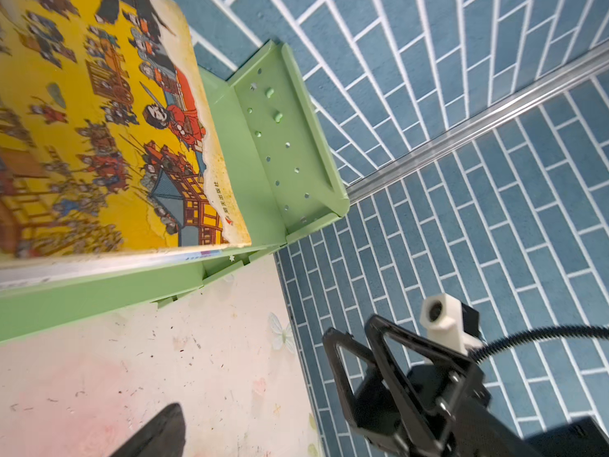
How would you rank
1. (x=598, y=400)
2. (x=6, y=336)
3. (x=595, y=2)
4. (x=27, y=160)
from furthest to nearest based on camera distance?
(x=598, y=400) > (x=595, y=2) > (x=6, y=336) > (x=27, y=160)

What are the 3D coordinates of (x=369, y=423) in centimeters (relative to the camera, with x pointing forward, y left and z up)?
(21.3, -5.4, -14.9)

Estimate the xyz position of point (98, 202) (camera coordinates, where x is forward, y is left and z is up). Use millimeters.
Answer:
(132, 92, 10)

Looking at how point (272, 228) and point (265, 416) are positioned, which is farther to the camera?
point (265, 416)

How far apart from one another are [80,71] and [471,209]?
640mm

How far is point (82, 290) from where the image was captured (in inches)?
11.18

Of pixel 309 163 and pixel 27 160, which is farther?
pixel 309 163

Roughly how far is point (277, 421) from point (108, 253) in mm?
576

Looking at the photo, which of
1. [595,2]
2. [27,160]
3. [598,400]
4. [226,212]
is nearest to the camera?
[27,160]

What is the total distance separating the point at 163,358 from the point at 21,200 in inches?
15.78

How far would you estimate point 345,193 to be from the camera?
0.991 feet

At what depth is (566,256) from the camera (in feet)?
1.581

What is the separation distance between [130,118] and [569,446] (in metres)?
0.343

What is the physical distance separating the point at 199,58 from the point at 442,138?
509 mm

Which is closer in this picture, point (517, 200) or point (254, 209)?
point (254, 209)

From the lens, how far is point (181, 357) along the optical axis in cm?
45.9

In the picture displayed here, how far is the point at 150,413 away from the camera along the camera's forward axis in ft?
1.290

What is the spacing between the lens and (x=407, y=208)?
65.9cm

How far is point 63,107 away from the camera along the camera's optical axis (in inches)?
5.34

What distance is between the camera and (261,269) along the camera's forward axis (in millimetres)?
711

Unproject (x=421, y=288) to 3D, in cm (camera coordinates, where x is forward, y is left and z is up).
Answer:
(61.8, -27.3, -13.2)

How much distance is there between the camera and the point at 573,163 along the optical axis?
0.496 metres

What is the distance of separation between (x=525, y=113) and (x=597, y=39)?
130 mm
